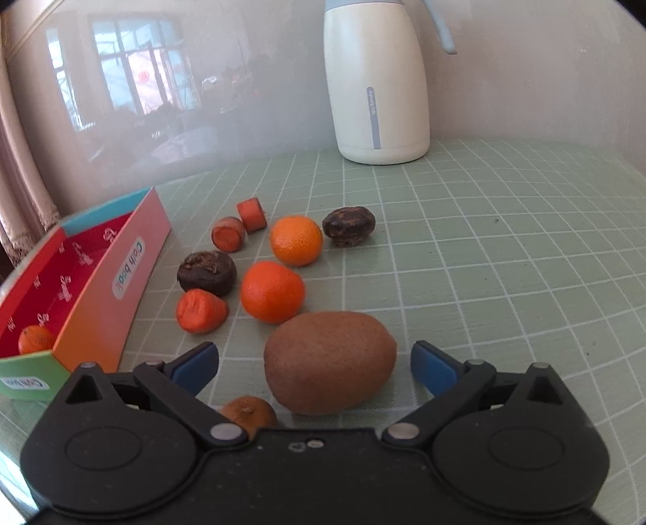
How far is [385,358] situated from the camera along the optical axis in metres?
0.12

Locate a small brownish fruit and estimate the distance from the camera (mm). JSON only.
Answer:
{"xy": [248, 412], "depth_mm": 121}

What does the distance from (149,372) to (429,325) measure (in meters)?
0.15

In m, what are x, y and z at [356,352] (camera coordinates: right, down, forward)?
(0.016, 0.031, 0.118)

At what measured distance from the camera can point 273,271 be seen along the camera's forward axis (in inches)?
6.93

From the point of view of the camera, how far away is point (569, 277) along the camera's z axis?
16.6 centimetres

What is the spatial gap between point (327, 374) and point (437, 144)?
40.7 centimetres

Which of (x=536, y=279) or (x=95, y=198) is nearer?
(x=536, y=279)

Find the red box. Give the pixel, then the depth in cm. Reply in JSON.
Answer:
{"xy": [101, 283], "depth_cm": 18.2}

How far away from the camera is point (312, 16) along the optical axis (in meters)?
0.33

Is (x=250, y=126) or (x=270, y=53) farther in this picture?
(x=250, y=126)

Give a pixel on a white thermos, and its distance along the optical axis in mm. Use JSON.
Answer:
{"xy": [378, 77], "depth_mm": 284}

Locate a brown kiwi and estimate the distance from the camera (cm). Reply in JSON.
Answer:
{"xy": [329, 362], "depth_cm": 11.7}

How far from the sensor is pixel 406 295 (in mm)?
189

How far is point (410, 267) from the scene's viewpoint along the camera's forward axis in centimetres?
20.8

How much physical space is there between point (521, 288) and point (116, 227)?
0.42 metres

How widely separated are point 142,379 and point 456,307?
171 mm

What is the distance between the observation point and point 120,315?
20.0cm

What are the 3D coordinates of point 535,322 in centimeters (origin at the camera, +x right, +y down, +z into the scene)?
(13.6, 2.9, 14.8)

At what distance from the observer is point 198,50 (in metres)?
0.37

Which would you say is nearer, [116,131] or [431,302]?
[431,302]
